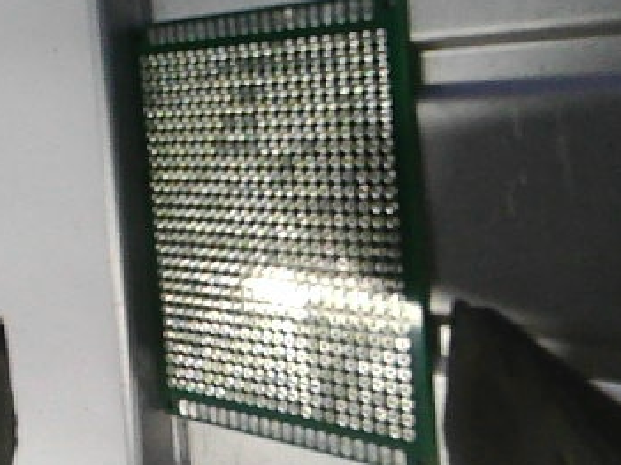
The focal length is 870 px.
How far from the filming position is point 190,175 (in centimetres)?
16.6

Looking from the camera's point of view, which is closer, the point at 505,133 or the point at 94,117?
the point at 505,133

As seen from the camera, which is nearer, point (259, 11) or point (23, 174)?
point (259, 11)

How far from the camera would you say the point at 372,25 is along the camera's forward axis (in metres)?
0.139

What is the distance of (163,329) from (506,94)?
0.279 ft

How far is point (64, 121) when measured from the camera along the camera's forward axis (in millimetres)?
190

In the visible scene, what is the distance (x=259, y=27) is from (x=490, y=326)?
0.069 m

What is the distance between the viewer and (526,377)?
9.8cm

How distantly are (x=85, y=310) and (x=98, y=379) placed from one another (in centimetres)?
1.6

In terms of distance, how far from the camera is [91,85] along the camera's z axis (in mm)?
183

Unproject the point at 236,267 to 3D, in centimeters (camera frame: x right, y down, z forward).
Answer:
(-1.4, 0.7, 16.4)

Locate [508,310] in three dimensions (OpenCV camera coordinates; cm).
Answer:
(2.9, 1.1, 13.7)

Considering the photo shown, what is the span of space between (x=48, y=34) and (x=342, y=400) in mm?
102

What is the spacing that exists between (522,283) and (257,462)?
0.066 m

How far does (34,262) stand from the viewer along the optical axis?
20.4 cm

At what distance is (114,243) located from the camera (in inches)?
6.77

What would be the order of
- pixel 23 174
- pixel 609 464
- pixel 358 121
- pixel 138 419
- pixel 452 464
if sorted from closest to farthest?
1. pixel 609 464
2. pixel 452 464
3. pixel 358 121
4. pixel 138 419
5. pixel 23 174

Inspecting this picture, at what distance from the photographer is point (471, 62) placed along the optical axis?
0.434 ft

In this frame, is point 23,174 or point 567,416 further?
point 23,174

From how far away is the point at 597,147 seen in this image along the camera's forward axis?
125 mm

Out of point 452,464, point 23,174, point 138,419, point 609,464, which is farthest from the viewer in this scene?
point 23,174

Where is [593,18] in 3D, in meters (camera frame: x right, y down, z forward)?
(0.038, -0.029, 0.122)
